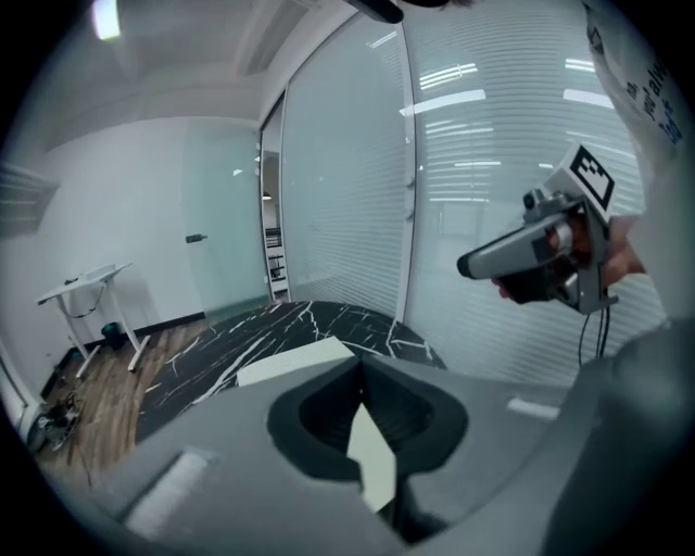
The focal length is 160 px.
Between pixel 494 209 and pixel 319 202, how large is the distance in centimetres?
75.1

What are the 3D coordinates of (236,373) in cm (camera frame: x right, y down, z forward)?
(-30.1, 24.9, 33.2)

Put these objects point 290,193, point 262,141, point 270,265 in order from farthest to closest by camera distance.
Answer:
point 270,265 > point 262,141 > point 290,193

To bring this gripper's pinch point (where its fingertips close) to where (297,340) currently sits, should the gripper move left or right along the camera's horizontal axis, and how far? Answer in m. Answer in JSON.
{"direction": "left", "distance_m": 0.185}

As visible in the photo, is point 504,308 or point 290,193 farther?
point 290,193

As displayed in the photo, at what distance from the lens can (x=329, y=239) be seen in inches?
32.10

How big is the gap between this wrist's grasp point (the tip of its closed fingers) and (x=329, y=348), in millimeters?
306

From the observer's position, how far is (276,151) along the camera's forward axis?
170.4cm

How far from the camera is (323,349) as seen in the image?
0.38 m

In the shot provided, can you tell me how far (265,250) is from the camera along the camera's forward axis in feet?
6.48

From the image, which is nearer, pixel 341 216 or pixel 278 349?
pixel 278 349

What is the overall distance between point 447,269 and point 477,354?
0.29 m

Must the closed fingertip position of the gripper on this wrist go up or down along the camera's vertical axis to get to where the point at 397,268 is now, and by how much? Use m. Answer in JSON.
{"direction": "up", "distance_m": 0.079}

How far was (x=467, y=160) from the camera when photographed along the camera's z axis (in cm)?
32.6

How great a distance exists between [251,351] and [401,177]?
0.70 m

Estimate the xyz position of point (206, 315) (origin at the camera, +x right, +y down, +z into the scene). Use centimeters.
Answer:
(-172.6, 46.6, 152.5)

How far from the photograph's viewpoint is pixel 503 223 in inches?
12.19

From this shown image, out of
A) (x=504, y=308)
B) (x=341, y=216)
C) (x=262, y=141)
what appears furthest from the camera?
(x=262, y=141)

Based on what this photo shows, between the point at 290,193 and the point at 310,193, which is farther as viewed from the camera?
the point at 290,193

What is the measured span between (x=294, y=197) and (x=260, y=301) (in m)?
1.63

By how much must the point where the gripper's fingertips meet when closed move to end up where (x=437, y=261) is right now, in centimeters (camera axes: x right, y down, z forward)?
(24.4, -9.8, 35.4)

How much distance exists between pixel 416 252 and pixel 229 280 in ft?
6.74

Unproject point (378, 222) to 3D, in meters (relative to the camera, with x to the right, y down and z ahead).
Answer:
(0.090, -0.197, 0.577)

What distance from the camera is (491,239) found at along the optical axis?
0.34m

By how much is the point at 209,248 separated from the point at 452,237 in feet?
6.96

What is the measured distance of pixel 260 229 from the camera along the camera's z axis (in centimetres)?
185.4

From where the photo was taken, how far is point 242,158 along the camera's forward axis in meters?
1.44
